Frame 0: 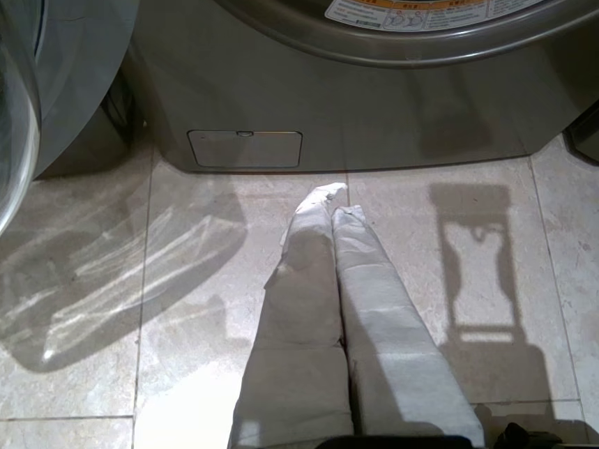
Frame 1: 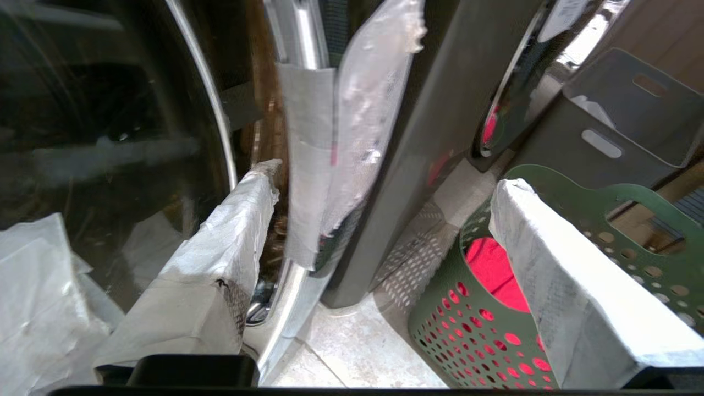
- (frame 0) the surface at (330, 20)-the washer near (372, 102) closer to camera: The surface at (330, 20).
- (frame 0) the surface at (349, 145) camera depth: 27.2 in.
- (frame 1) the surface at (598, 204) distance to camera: 20.2 in.
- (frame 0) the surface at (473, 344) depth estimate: 27.6 in.
